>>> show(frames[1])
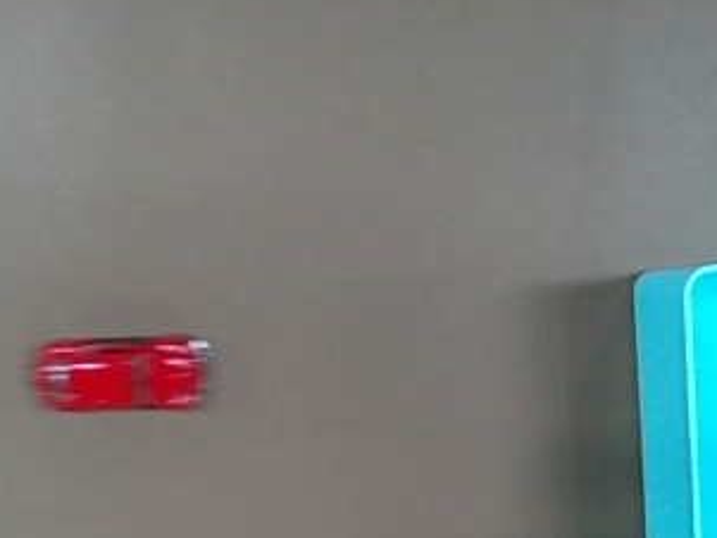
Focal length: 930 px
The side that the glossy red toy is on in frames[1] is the left.
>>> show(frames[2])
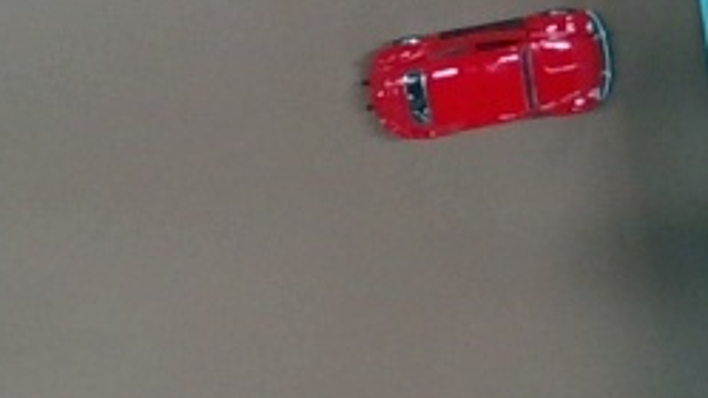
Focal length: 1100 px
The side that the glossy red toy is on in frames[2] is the right.
